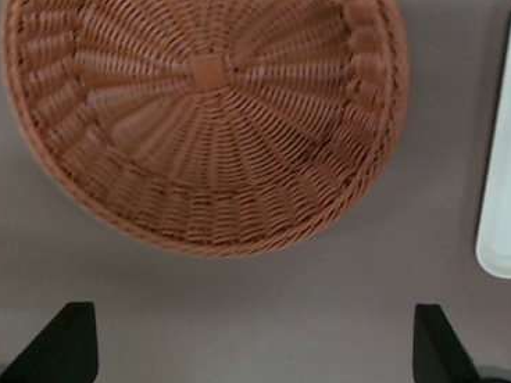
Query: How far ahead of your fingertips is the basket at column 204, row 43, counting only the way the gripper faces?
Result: around 0.268 metres
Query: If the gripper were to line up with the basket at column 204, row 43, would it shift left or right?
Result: left
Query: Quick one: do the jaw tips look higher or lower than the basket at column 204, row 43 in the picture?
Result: lower
